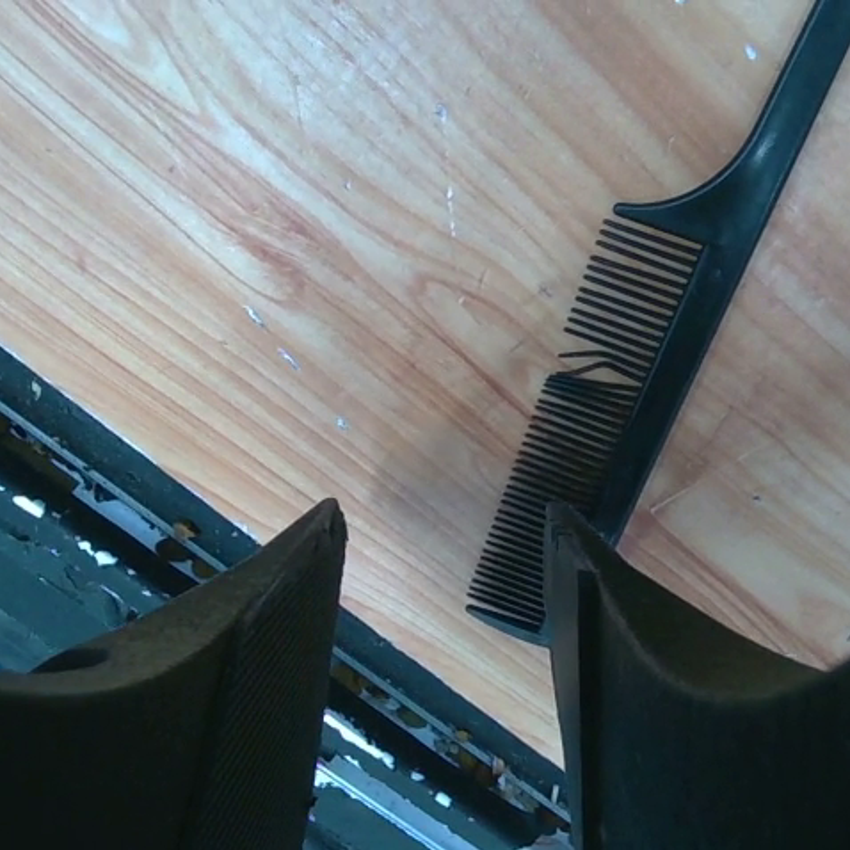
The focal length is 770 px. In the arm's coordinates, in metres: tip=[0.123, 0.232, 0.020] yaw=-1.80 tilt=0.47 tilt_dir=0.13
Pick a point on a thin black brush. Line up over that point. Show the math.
Thin black brush: at (674, 253)
Spot straight below the gripper: (458, 492)
Gap right in the picture ~ 0.038 m
Gap up in the picture ~ 0.052 m
Picture right, in the arm's axes = (cos(yaw), sin(yaw)) = (cos(-1.80), sin(-1.80)) = (-0.227, -0.974)
Picture up, in the arm's axes = (-sin(yaw), cos(yaw)) = (0.974, -0.227)
Move = gap right * picture right + gap up * picture up = 0.038 * (-0.227, -0.974) + 0.052 * (0.974, -0.227) = (0.042, -0.049) m
Goal = tip + move = (0.123, 0.232) + (0.042, -0.049) = (0.165, 0.183) m
Length of the move = sqrt(0.042**2 + (-0.049)**2) = 0.065 m
Lined up already (within 0.02 m)? 0.065 >= 0.02, so no
